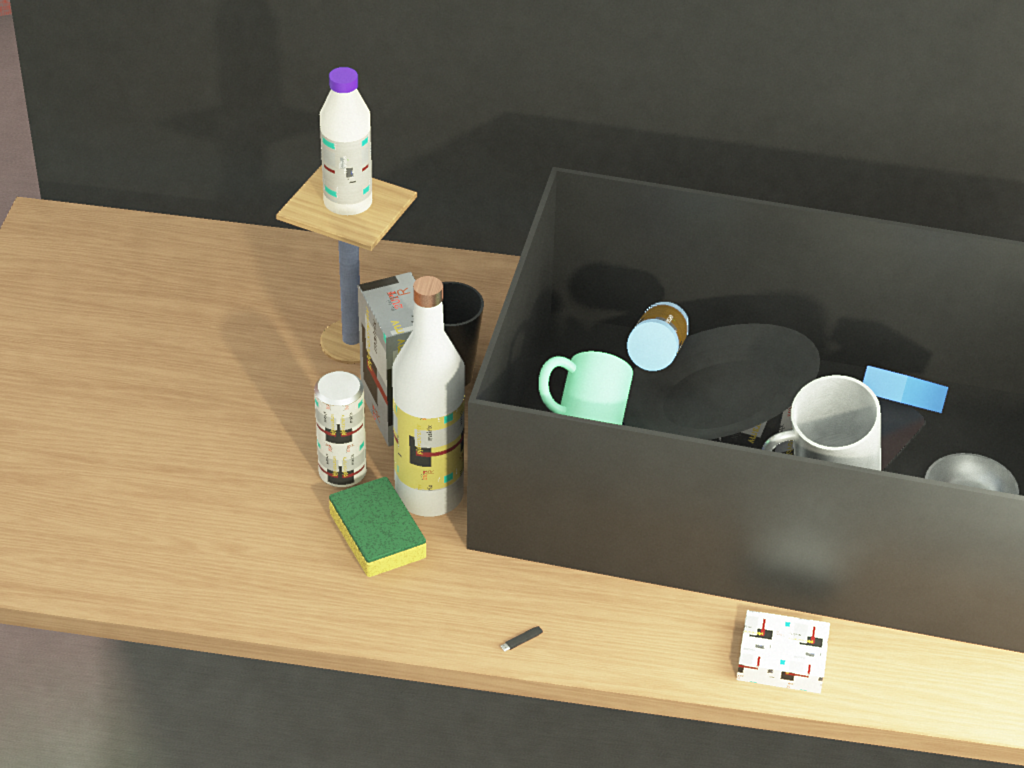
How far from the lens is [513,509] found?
2.375m

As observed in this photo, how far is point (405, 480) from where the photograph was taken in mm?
2443

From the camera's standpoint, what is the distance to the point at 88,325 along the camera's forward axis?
2.684 m

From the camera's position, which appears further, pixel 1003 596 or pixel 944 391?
pixel 944 391

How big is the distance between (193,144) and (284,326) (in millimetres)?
337

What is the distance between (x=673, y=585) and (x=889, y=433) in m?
0.286

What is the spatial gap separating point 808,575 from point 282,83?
942 mm

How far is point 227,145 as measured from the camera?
9.441 ft

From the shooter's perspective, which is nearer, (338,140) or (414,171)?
(338,140)

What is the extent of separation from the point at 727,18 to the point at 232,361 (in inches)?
27.71

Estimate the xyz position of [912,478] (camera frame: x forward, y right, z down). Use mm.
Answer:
(2218, 394, 93)

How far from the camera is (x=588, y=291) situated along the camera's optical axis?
2.674 metres

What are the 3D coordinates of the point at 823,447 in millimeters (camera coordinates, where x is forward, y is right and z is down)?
(2250, 311, 63)

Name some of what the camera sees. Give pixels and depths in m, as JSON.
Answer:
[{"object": "plate", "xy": [723, 381], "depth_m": 2.459}, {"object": "mug", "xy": [590, 386], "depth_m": 2.354}]

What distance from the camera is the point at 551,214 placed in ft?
8.460

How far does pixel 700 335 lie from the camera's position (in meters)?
2.523

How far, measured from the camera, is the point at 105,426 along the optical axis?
2.560 metres
